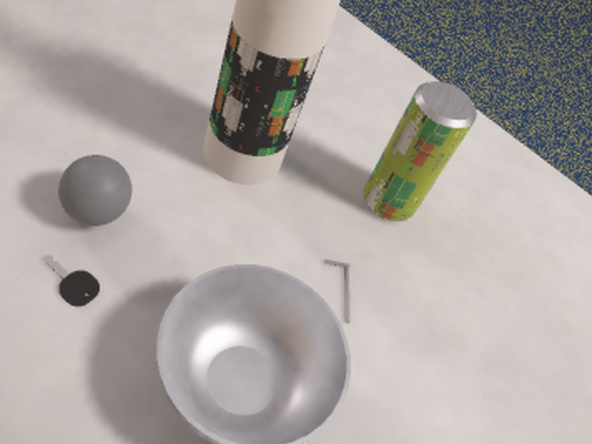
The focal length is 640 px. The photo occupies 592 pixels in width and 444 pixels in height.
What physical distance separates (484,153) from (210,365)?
39.3 centimetres

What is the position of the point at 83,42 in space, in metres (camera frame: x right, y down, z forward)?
(-0.220, -0.186, 0.642)

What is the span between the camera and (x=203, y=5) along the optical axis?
0.73m

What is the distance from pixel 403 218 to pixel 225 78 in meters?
0.21

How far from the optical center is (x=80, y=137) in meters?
0.57

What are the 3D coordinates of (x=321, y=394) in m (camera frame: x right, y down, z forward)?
(0.017, 0.118, 0.455)

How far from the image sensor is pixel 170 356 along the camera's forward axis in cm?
44.1

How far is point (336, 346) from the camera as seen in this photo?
0.46 m

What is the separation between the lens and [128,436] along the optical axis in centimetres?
43.0

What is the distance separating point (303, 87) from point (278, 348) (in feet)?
0.67

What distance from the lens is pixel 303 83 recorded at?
503 millimetres

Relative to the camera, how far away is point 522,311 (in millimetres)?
581

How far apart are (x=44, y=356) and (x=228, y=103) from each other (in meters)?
0.24

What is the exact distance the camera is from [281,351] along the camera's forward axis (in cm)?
48.8
